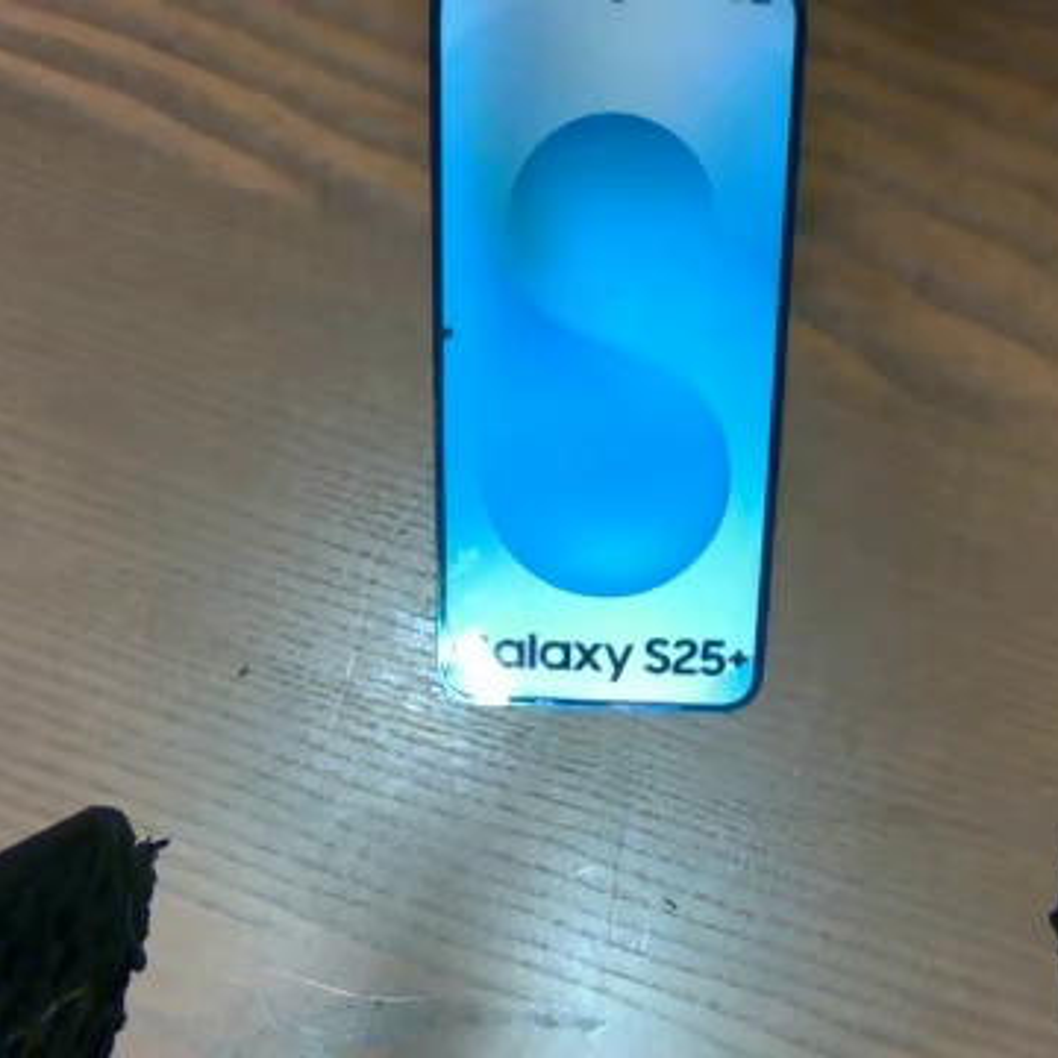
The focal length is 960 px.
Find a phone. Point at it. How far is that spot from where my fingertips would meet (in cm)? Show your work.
Where the fingertips would meet: at (602, 868), depth ≈ 9.5 cm
Phone: at (615, 148), depth ≈ 19.4 cm
Forward = object depth − fingertip depth = 19.4 − 9.5 = 9.9 cm
Right of the fingertips ≈ 0.2 cm
Down from the fingertips ≈ -11.2 cm
Distance = √(forward² + right² + down²) = √(9.9² + 0.2² + (-11.2)²) = 14.9 cm
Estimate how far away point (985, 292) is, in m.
0.209
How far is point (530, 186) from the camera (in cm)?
19.7
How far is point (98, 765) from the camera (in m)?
0.238
